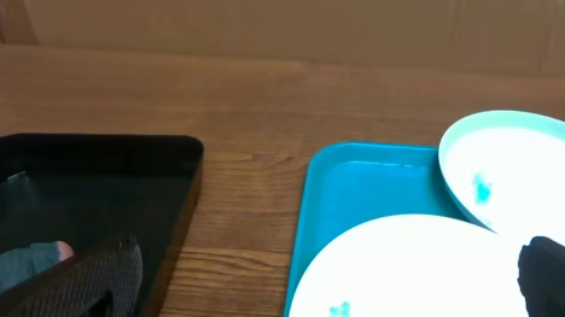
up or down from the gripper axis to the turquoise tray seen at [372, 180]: down
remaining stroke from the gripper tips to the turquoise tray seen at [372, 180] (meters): 0.23
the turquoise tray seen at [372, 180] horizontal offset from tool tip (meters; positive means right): +0.04
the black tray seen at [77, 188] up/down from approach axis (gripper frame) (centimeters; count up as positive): -13
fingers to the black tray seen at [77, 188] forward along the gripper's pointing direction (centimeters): 20
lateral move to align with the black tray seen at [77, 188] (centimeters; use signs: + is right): -22
